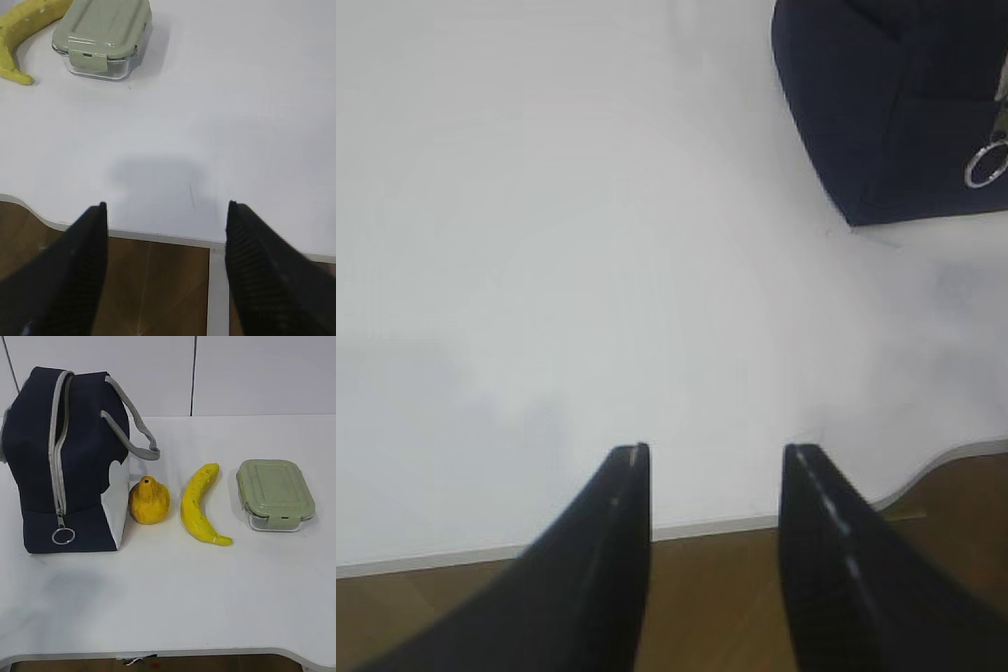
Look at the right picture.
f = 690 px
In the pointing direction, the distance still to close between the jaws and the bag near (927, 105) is 20.4cm.
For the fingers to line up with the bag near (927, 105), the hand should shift 9.0cm to the right.
